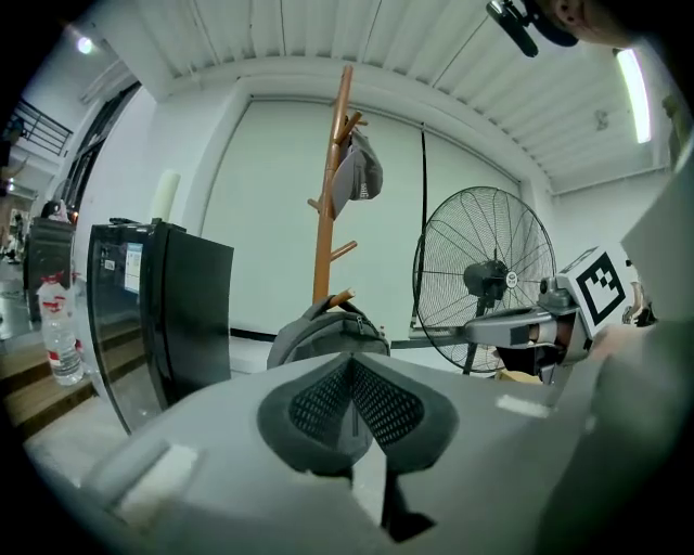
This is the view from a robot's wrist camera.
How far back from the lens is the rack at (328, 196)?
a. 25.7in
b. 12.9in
b.
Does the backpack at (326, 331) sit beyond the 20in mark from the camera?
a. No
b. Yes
a.
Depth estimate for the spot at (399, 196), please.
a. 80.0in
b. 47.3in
b.
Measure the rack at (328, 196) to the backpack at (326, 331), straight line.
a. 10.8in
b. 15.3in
a.
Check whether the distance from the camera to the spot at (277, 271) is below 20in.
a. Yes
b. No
b.
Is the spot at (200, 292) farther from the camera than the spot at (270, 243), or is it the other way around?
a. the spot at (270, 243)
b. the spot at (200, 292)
a.
